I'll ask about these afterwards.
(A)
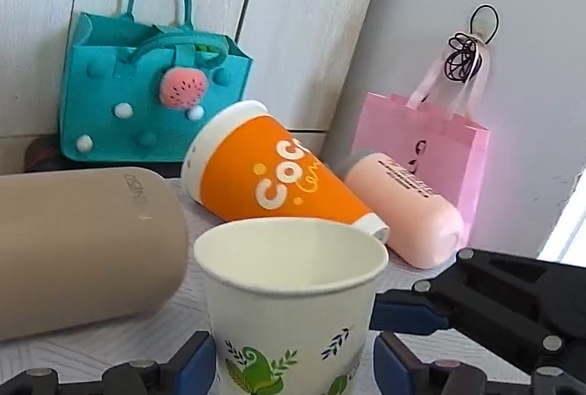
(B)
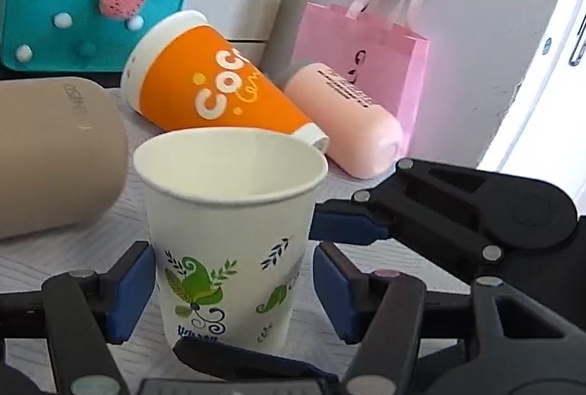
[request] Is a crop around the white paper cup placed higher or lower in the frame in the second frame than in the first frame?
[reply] Higher.
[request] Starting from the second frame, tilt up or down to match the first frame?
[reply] Up.
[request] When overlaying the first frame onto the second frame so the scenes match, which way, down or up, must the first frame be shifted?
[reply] Up.
